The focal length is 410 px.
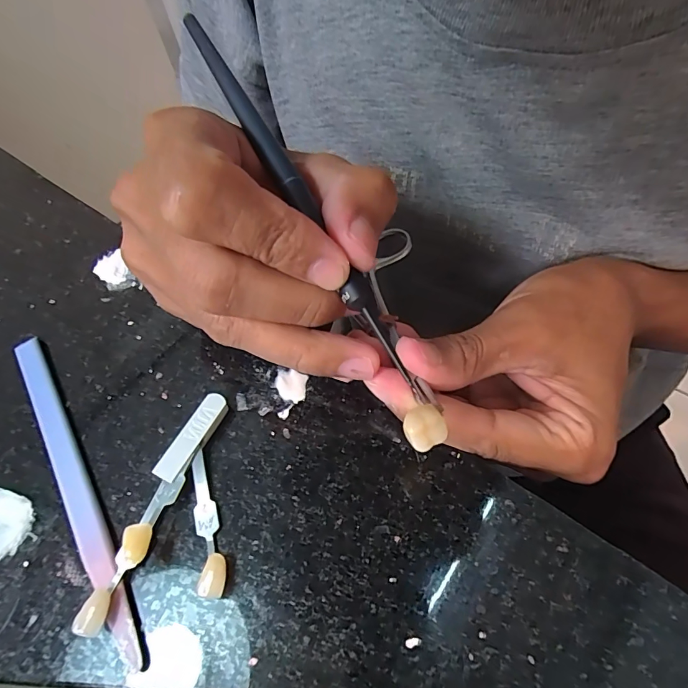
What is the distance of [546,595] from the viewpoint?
4.55 inches

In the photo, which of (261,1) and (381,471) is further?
(261,1)

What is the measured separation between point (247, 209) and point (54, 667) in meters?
0.140

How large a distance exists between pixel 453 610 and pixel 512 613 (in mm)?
16

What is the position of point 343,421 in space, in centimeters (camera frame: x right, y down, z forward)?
(0.0, 2.8, 15.0)

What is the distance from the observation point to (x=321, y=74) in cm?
21.8

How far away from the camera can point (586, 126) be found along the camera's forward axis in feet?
0.537

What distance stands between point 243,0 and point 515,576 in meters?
0.290

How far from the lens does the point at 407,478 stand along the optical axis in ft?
0.448

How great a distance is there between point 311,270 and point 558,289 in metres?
0.103

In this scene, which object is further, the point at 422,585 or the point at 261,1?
the point at 261,1

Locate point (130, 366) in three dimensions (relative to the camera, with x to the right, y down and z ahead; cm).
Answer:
(-8.9, 0.9, 17.2)

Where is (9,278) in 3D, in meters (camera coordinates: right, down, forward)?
(-0.168, -0.033, 0.206)

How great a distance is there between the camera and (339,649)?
11.4 centimetres

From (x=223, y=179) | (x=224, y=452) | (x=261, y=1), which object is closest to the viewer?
(x=223, y=179)

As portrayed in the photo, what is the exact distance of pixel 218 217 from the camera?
0.097 meters

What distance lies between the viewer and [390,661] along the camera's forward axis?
111 mm

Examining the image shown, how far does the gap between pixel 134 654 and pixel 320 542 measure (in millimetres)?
59

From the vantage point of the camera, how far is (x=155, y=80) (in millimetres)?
1194

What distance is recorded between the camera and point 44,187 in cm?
24.8

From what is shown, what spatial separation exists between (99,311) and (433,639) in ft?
0.608

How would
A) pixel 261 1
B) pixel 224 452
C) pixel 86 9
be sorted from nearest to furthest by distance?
pixel 224 452, pixel 261 1, pixel 86 9

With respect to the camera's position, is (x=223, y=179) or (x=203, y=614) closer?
(x=223, y=179)
